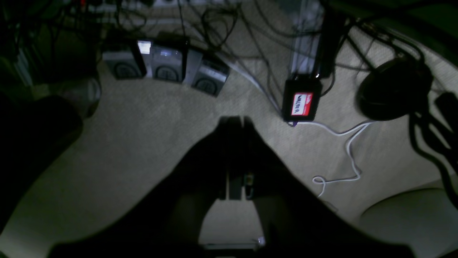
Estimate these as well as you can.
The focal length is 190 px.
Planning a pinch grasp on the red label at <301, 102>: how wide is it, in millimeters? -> 51 mm
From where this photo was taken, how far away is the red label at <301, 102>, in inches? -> 20.8 in
